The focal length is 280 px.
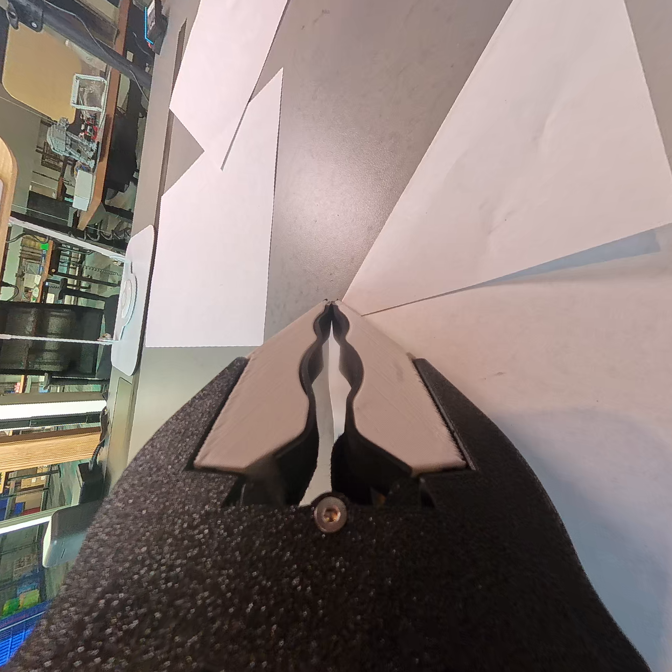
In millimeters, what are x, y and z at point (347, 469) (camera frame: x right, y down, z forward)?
(5, 65, 137)

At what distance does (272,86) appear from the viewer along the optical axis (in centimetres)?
22.8

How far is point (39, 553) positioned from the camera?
151.32 inches

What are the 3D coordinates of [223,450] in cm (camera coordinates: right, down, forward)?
(-2.7, 2.7, 6.7)

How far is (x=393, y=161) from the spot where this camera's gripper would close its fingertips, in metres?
0.08

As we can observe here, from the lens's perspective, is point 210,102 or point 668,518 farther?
point 210,102

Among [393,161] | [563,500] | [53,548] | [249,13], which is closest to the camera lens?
[563,500]

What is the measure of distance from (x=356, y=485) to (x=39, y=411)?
12.978ft

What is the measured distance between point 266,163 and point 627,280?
0.754ft

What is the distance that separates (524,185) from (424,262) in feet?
0.14

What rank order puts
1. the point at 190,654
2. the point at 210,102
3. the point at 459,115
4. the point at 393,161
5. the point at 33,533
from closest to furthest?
the point at 190,654, the point at 459,115, the point at 393,161, the point at 210,102, the point at 33,533

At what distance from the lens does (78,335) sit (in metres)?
1.85

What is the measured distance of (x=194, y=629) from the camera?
0.130ft

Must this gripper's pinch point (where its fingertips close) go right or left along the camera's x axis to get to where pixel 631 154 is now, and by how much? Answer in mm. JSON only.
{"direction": "right", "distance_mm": 86}

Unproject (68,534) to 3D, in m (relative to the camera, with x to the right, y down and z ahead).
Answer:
(-0.358, 0.266, 0.377)

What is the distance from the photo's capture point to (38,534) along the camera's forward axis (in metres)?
3.90

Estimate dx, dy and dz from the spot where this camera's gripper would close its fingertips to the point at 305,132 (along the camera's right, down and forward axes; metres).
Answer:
(-0.021, -0.124, 0.038)

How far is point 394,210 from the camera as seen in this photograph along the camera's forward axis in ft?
0.44

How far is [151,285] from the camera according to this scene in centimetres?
39.5

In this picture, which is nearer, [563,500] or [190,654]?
[190,654]

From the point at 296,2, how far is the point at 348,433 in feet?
1.03

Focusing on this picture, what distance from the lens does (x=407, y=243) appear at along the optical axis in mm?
129

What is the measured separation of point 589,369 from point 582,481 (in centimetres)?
3.2

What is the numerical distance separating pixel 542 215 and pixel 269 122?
22.1 cm

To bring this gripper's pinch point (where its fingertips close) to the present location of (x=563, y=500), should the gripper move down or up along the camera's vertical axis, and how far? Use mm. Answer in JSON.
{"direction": "down", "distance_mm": 63}

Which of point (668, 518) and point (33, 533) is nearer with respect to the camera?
point (668, 518)

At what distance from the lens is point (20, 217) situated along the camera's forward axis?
139.0 cm
